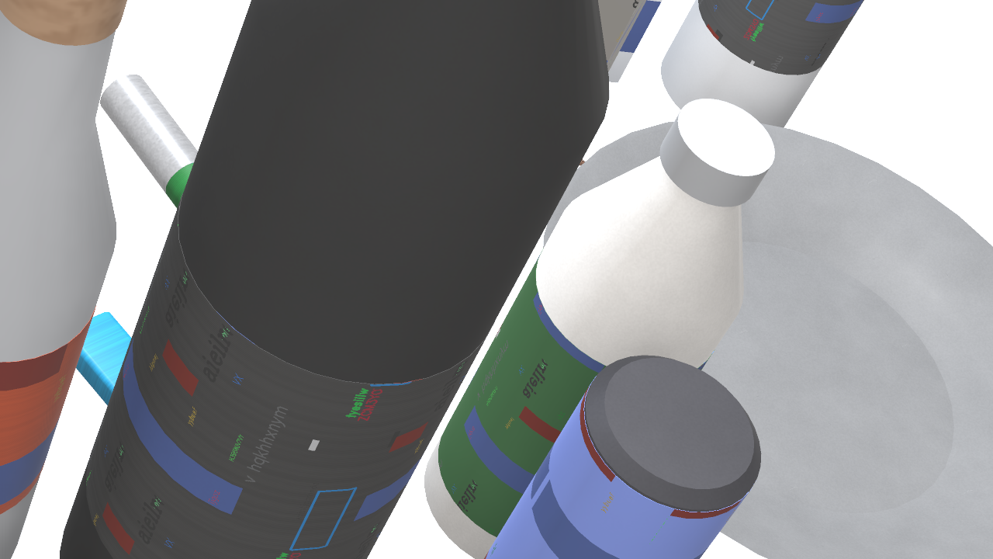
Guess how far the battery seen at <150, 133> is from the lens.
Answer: 75.8 centimeters.
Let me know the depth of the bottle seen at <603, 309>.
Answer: 61.8 centimeters.
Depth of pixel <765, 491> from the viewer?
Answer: 76.4 centimeters.
